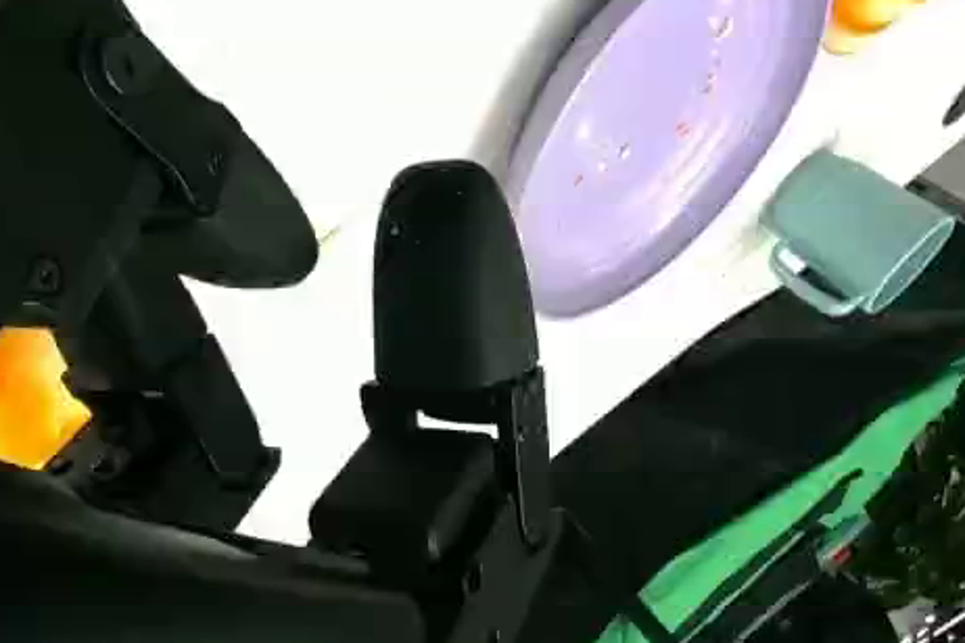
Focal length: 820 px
Q1. gripper aperture needed for the teal mug in cm?
A1. 11.5 cm

